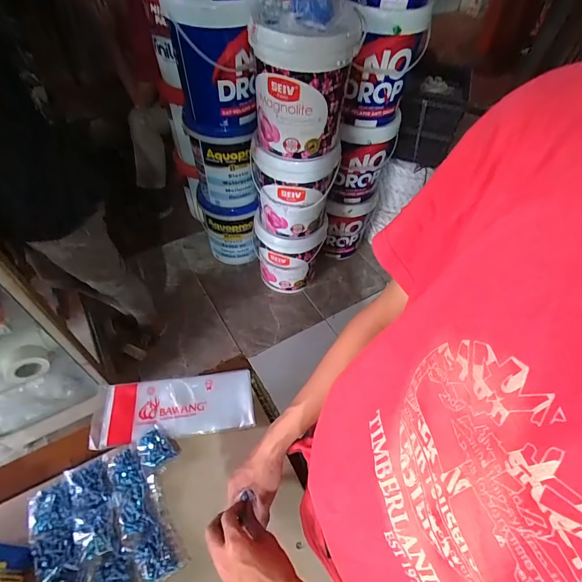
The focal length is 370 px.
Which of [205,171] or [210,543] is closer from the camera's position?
[210,543]

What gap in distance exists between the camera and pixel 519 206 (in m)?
0.217

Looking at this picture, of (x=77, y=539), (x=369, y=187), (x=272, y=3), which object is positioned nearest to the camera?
(x=77, y=539)

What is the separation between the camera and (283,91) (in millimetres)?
1032

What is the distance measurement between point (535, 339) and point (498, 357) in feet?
0.082

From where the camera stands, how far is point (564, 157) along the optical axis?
20.6 cm

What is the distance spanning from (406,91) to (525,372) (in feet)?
4.648

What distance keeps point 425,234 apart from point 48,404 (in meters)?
1.321

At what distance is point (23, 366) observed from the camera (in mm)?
1018

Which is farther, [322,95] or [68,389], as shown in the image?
[68,389]

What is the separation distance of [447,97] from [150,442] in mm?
1663

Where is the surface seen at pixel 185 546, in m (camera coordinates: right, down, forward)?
(-0.154, 0.374, 0.542)

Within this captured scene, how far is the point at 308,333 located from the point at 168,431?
108.7 centimetres

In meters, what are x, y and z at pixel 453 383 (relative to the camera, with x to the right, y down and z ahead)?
(0.109, 0.063, 0.248)

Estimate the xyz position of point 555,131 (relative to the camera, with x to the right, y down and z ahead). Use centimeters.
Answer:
(15.5, -9.4, 21.5)

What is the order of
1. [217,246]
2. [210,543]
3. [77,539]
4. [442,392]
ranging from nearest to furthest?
[442,392] → [210,543] → [77,539] → [217,246]

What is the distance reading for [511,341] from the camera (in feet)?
0.684

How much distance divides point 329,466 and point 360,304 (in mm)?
1457

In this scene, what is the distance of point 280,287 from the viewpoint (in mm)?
1743

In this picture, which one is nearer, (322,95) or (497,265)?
(497,265)

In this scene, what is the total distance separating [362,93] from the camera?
4.114 ft

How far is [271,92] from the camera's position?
1053 millimetres

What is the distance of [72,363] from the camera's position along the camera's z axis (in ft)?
3.734
